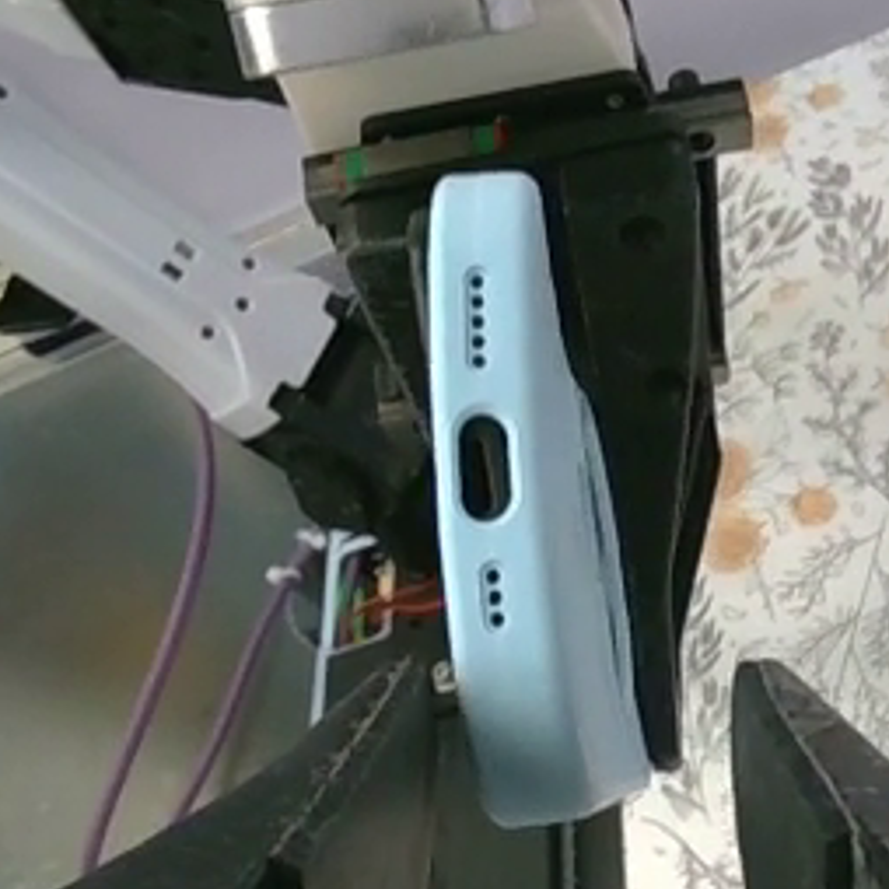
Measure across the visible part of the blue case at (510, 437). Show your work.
Actual span: about 7.3 cm
Edges: (472, 177), (567, 822)
Span in the image = sqrt((567 - 472)^2 + (822 - 177)^2) = 652 px
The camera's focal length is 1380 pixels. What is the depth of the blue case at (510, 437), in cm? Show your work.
Distance = focal length * actual span / span in the image = 1380 * 7.3 / 652 = 15.5 cm
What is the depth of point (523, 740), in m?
0.145
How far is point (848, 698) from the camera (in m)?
0.545
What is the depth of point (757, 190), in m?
0.722
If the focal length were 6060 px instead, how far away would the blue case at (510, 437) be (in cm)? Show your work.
Distance = focal length * actual span / span in the image = 6060 * 7.3 / 652 = 67.8 cm
